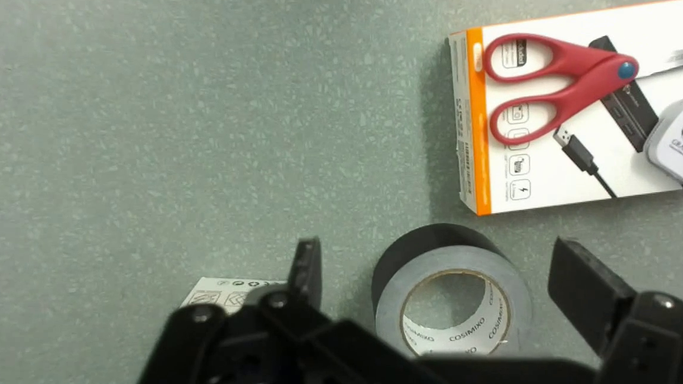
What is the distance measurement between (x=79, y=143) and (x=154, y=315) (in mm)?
154

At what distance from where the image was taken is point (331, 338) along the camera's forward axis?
3.62 inches

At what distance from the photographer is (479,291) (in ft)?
1.207

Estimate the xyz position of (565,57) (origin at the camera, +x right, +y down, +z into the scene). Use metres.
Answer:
(0.140, -0.085, 0.273)

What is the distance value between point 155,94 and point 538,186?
290 millimetres

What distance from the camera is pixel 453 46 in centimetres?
31.4

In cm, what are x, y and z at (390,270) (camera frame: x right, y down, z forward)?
(3.6, 5.8, 31.9)

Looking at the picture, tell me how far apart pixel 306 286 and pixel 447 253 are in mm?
201

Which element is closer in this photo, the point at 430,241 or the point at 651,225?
the point at 430,241

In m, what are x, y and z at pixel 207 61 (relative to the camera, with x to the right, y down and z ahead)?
(-0.100, -0.097, 0.330)

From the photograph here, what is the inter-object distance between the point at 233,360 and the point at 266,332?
0.034 feet

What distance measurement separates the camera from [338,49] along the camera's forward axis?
1.072ft

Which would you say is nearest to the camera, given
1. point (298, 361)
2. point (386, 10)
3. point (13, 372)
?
point (298, 361)

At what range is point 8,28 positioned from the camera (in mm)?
329

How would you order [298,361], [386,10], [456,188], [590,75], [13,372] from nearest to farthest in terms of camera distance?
[298,361]
[590,75]
[386,10]
[456,188]
[13,372]

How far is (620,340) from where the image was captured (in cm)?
9.0

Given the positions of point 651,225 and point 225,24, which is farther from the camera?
point 651,225

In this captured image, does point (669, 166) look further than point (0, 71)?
No

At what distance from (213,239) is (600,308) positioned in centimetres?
29.6

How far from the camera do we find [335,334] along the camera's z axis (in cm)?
9.3

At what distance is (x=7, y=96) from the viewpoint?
0.339m

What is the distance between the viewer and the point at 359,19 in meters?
0.322

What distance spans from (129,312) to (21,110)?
0.182 m
